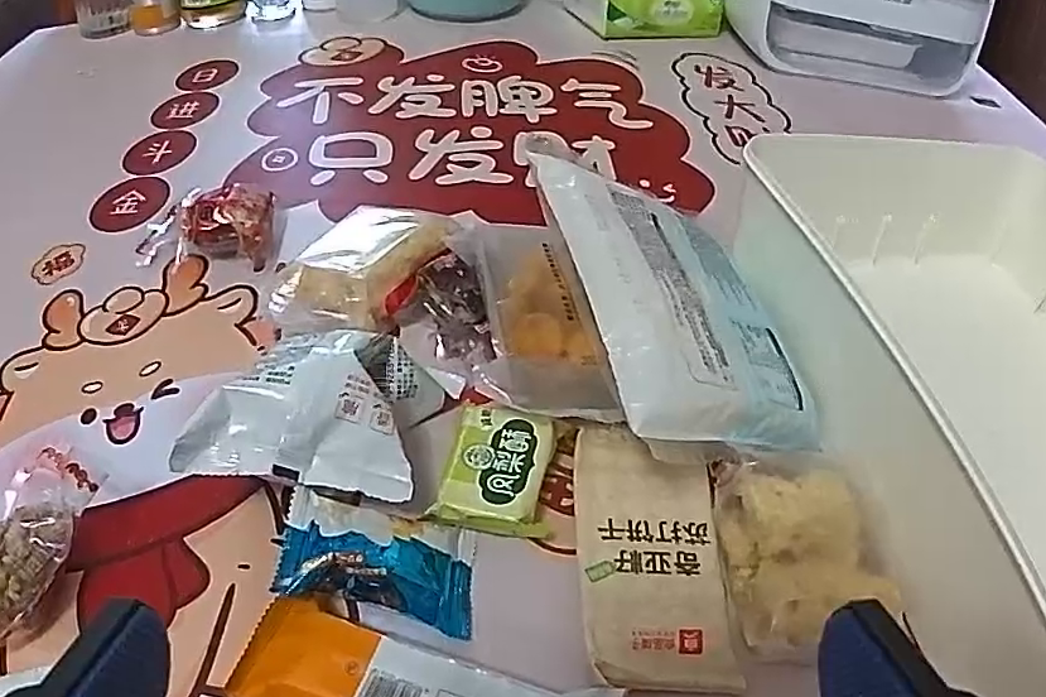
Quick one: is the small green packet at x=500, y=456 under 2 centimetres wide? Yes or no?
no

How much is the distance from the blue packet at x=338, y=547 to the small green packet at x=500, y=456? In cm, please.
I'd say 8.3 centimetres.

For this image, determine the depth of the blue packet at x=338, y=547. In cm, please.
Close to 26.3 centimetres.

